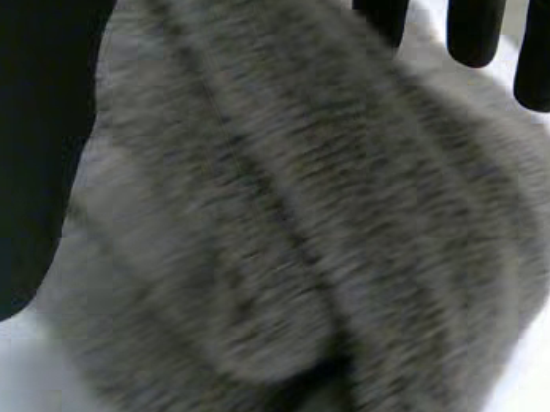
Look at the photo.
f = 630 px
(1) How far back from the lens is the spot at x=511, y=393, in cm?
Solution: 21 centimetres.
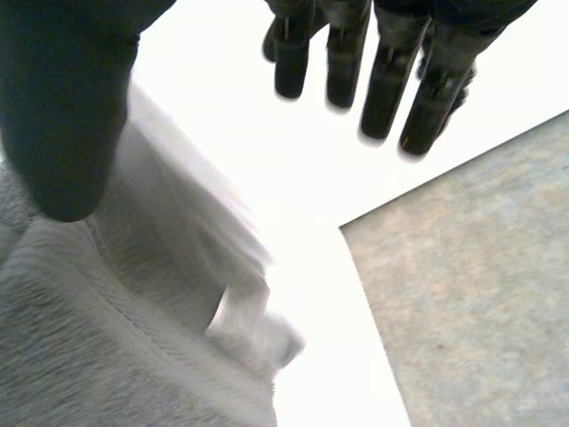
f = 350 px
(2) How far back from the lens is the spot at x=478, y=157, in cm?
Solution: 81 centimetres.
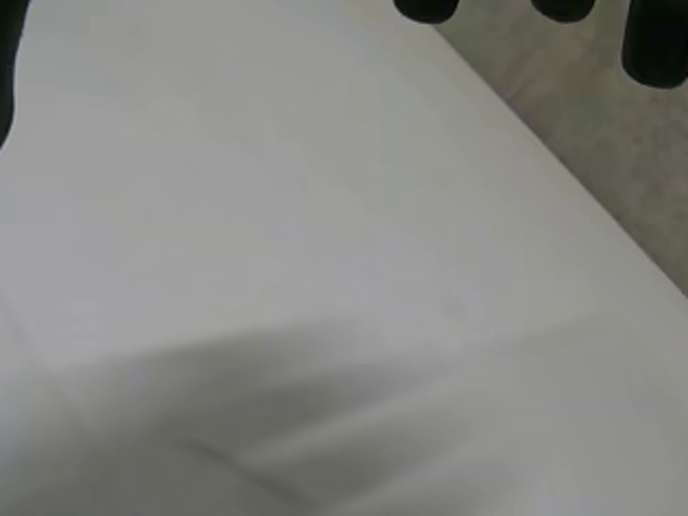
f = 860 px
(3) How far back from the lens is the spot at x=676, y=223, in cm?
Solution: 65 centimetres.
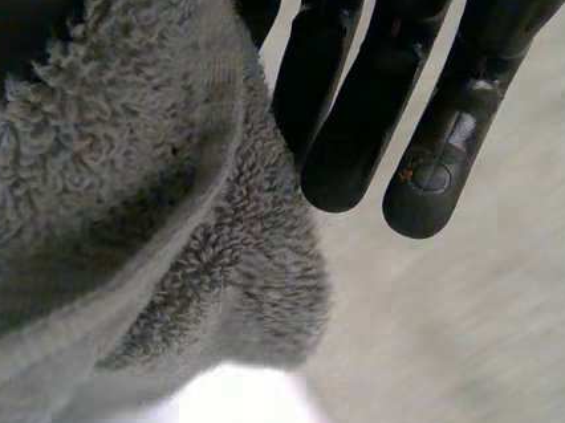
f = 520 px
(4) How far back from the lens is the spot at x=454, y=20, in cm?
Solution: 56 centimetres.
